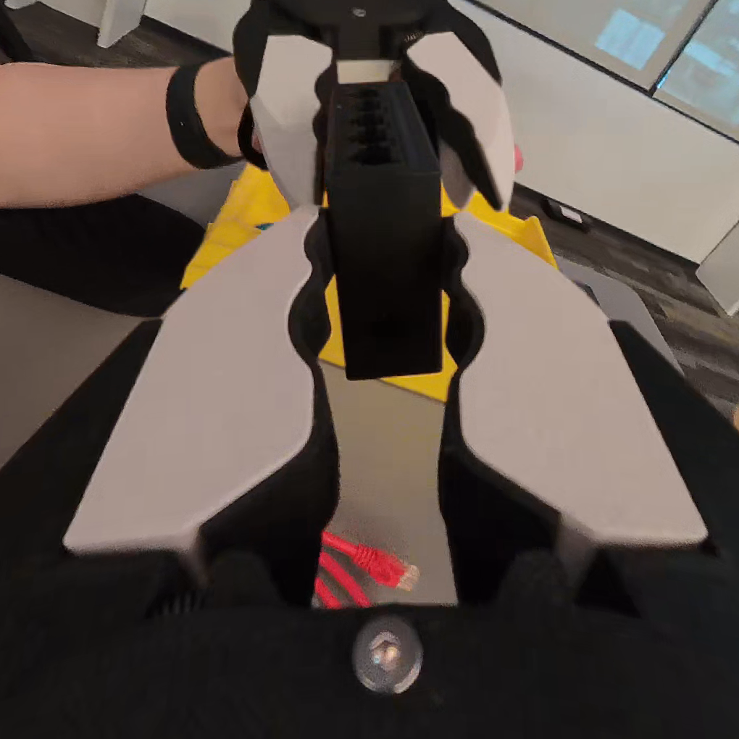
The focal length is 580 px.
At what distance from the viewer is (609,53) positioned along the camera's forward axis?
2.592 m

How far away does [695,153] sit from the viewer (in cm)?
288.7

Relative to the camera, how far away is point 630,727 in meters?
0.052

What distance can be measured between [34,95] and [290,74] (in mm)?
245

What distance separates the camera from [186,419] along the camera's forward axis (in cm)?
8.1

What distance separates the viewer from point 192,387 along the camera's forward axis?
8.5 cm

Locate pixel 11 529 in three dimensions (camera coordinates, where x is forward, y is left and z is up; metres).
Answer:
(0.071, 0.039, -0.016)

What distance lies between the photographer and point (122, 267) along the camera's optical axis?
42.5cm

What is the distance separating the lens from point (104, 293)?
1.342ft

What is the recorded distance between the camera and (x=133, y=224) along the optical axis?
1.501 ft

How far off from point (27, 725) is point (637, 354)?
3.16 inches

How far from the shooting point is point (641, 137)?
282.9 cm

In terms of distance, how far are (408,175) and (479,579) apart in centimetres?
30.2

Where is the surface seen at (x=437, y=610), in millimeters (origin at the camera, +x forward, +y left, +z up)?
(59, -6, -21)

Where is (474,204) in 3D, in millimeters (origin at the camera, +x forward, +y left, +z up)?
(566, -106, 172)
